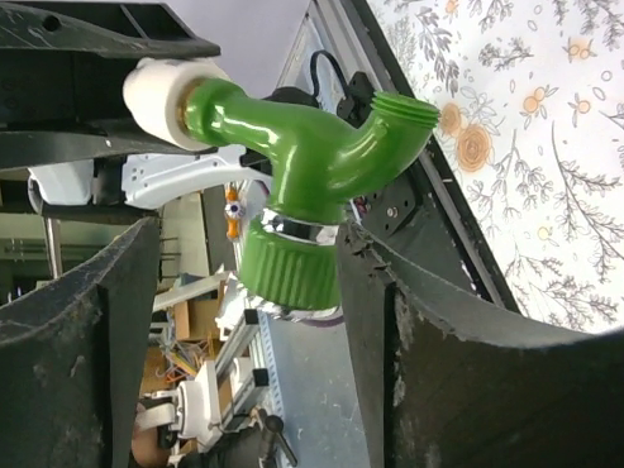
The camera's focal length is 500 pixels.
[request] Would you say the bright green plastic faucet at (327,162) is less than 8cm from the gripper's fingertips? Yes or no?
[reply] Yes.
